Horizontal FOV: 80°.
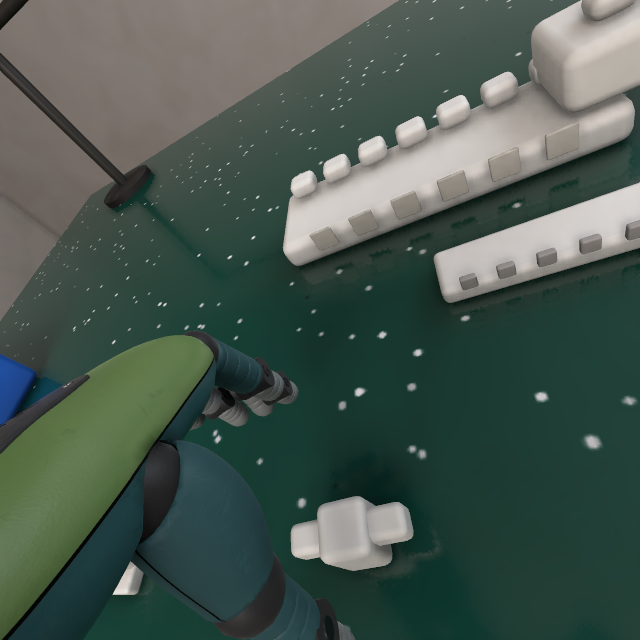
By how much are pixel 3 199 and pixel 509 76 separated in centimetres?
371.8

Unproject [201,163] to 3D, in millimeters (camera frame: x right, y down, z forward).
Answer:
(-244, -323, 777)

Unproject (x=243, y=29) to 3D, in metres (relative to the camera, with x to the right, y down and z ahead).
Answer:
(-0.413, -1.570, 2.036)

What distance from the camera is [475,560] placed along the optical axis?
185mm

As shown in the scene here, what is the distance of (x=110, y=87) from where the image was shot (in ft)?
7.472

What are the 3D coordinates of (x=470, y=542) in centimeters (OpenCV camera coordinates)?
(7.6, 11.2, 19.0)

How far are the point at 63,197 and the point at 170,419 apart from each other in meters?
3.527

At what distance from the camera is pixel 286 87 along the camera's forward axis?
793 millimetres

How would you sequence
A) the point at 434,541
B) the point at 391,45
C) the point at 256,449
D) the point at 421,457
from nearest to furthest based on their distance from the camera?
1. the point at 434,541
2. the point at 421,457
3. the point at 256,449
4. the point at 391,45

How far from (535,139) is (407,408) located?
0.228 metres

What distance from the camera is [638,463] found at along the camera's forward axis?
176mm

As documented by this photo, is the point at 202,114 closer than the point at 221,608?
No

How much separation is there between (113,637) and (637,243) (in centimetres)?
42.4

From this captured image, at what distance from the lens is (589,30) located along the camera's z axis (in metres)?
0.258

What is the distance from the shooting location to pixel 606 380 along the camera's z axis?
0.662 ft

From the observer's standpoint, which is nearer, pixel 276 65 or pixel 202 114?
pixel 276 65

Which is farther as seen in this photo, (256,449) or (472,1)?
(472,1)

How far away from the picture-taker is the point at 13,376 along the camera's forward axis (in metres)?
0.527

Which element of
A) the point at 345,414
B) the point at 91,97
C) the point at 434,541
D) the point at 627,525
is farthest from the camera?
the point at 91,97

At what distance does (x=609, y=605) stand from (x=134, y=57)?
2827 millimetres

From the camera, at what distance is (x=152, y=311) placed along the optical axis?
50.4cm

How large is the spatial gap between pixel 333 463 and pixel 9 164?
138.29 inches

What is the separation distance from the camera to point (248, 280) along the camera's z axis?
432 mm
